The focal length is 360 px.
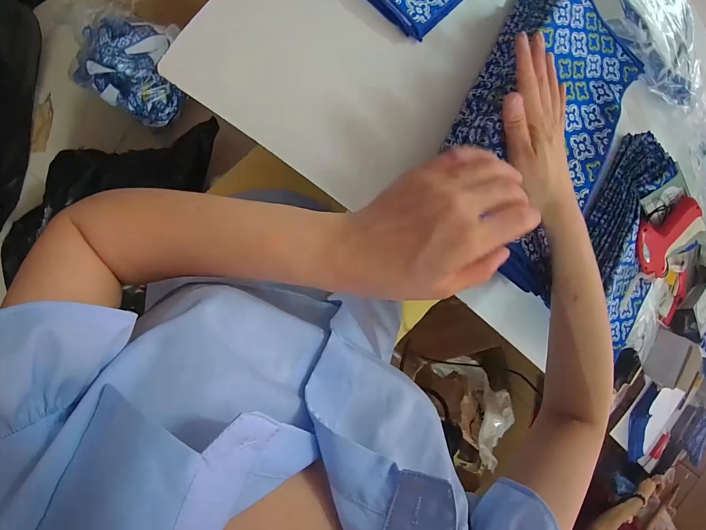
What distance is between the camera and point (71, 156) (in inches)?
25.57

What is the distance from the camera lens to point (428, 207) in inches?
7.84

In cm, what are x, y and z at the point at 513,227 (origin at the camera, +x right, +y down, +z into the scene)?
(9.8, -2.2, 19.9)

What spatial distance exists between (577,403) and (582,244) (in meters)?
0.140

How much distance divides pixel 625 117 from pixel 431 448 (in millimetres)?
541

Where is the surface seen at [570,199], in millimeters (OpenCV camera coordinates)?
(187, -54, 260)

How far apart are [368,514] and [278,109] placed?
0.292 m

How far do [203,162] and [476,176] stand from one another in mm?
722

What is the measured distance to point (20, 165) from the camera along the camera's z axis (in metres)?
0.745

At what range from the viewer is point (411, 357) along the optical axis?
31.12 inches

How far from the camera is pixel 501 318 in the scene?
0.400 metres

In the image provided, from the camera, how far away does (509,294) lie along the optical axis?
39.4cm

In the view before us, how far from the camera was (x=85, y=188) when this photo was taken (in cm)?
66.1

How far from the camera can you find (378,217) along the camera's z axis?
213mm

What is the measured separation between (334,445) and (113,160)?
83.7 cm

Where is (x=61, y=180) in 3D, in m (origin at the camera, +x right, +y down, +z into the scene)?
(-0.721, -0.211, 0.647)

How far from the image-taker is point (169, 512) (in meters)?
0.082
